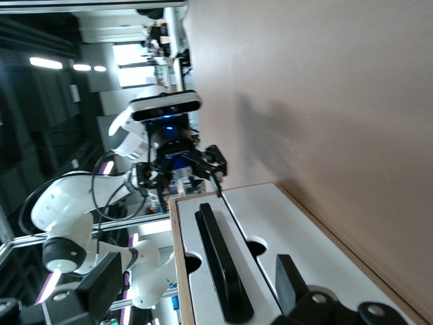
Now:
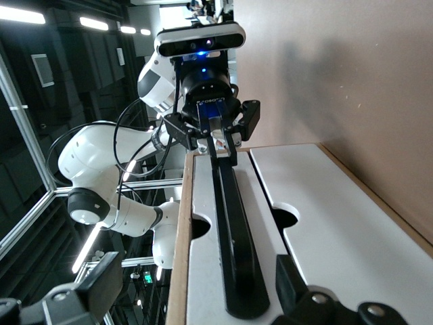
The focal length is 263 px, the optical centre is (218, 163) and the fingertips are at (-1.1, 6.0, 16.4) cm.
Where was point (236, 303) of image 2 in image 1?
[231, 315]
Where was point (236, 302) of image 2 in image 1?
[231, 314]
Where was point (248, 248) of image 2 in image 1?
[235, 273]
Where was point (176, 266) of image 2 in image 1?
[181, 295]
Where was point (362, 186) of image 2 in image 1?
[310, 216]
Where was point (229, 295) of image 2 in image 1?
[225, 310]
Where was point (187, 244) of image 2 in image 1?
[186, 277]
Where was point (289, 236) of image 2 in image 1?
[261, 262]
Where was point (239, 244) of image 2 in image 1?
[229, 271]
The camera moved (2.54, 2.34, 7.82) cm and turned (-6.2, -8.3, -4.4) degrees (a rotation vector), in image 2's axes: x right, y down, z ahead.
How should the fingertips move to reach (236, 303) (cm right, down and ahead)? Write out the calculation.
Match in image 1: (231, 315)
Lens distortion: small
Without the rotation = (231, 315) rotated by (6.2, 8.3, 4.4) degrees = (258, 283)
Shift in x = 258 - 236 = 22 px
Pixels from centre = 258 - 218 = 40 px
Depth = (focal length × move right - pixels from centre × move ahead) / shift = (263 × 2.54 - 40 × 7.82) / 22 = (668.02 - 312.8) / 22 = 355.22 / 22 = 16.1 cm
Right of the camera = (x - centre x) × depth / focal length = (236 - 218) × 16.1 / 263 = 1.1 cm
Down from the camera = (y - centre y) × depth / focal length = (303 - 163) × 16.1 / 263 = 8.6 cm
Offset = (right, down, depth) - fingertips = (1.1, 8.6, 16.1) - (-1.1, 6.0, 16.4) = (2.2, 2.6, -0.3) cm
If I closed now, would that point be between the fingertips? no
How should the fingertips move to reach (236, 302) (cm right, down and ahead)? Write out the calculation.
Match in image 1: (231, 314)
Lens distortion: small
Without the rotation = (231, 314) rotated by (6.2, 8.3, 4.4) degrees = (258, 282)
Shift in x = 258 - 236 = 22 px
Pixels from centre = 258 - 218 = 40 px
Depth = (focal length × move right - pixels from centre × move ahead) / shift = (263 × 2.54 - 40 × 7.82) / 22 = (668.02 - 312.8) / 22 = 355.22 / 22 = 16.1 cm
Right of the camera = (x - centre x) × depth / focal length = (236 - 218) × 16.1 / 263 = 1.1 cm
Down from the camera = (y - centre y) × depth / focal length = (302 - 163) × 16.1 / 263 = 8.5 cm
Offset = (right, down, depth) - fingertips = (1.1, 8.5, 16.1) - (-1.1, 6.0, 16.4) = (2.2, 2.5, -0.3) cm
If I closed now, would that point be between the fingertips? no
